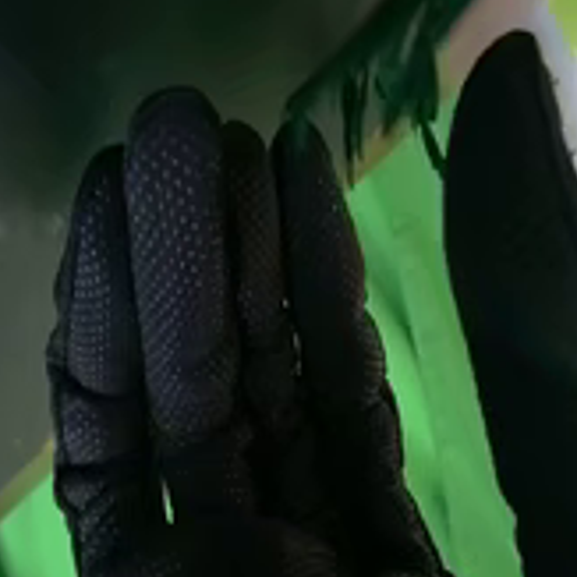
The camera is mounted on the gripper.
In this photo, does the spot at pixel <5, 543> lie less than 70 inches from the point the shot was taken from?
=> yes
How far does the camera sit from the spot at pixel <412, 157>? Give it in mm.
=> 1338 millimetres
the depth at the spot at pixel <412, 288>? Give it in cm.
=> 130.8 centimetres
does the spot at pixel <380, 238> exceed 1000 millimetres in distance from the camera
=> yes
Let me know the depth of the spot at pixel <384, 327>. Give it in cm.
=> 130.1 centimetres
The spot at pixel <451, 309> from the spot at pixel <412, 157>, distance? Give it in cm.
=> 31.0 centimetres
